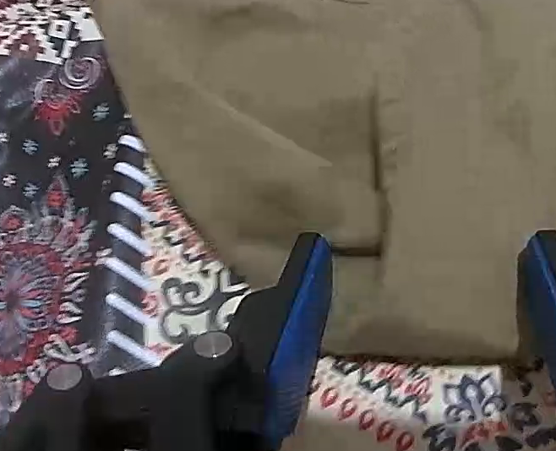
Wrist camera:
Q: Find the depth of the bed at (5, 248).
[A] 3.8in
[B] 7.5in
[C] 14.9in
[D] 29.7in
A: [B]
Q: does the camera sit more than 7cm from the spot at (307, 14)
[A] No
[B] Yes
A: [B]
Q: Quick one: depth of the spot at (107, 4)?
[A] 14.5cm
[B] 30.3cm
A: [A]
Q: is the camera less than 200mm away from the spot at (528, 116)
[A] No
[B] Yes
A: [B]
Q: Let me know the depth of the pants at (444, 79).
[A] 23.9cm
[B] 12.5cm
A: [B]
